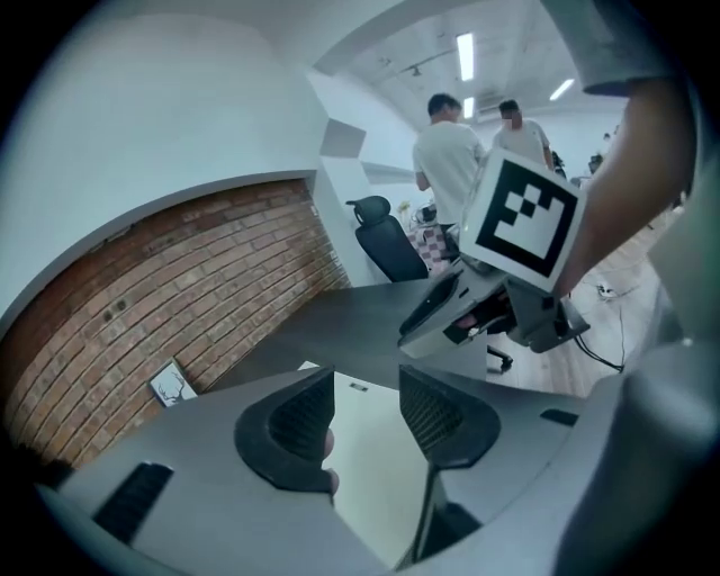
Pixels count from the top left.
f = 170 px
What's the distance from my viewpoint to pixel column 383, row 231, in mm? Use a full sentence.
Measured from the camera, pixel column 383, row 231 is 880 millimeters away.
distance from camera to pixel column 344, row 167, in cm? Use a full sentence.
The camera sees pixel column 344, row 167 at a depth of 93.7 centimeters.
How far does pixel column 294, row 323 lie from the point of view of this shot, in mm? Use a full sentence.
Looking through the camera, pixel column 294, row 323 is about 702 millimeters away.
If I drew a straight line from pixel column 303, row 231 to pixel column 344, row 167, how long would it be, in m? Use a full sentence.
Pixel column 303, row 231 and pixel column 344, row 167 sit about 0.497 meters from each other.
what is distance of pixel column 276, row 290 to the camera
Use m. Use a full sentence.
The distance between the lens and pixel column 276, row 290 is 0.755 meters.
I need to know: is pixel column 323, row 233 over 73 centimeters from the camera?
yes
